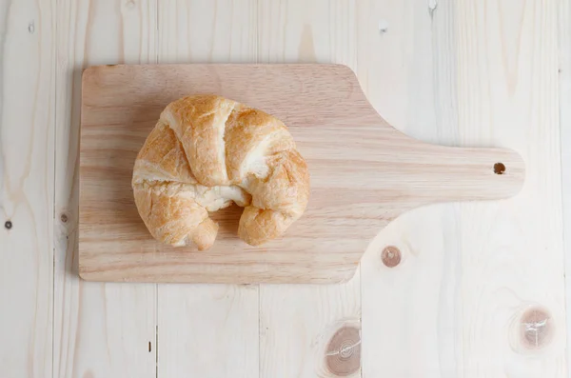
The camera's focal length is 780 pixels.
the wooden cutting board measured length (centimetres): 35
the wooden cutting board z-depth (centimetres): 62
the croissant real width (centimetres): 13
